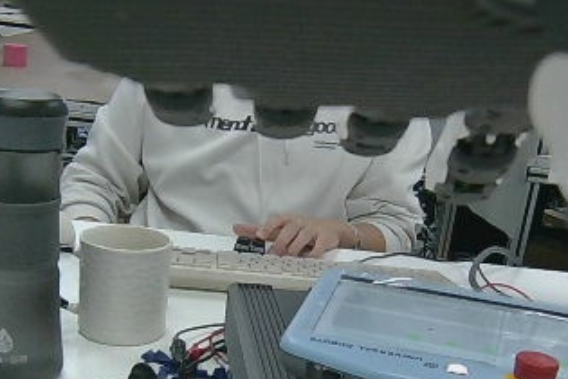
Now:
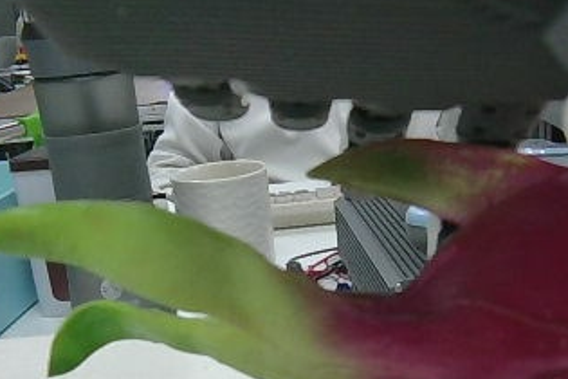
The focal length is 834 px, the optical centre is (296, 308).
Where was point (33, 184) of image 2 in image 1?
out of view
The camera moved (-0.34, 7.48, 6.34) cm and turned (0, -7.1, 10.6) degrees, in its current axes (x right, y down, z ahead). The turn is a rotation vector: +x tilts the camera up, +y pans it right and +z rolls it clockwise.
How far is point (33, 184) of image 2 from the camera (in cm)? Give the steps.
Same point in image 1: out of view, so can't triangulate
Estimated depth ~ 64.7 cm
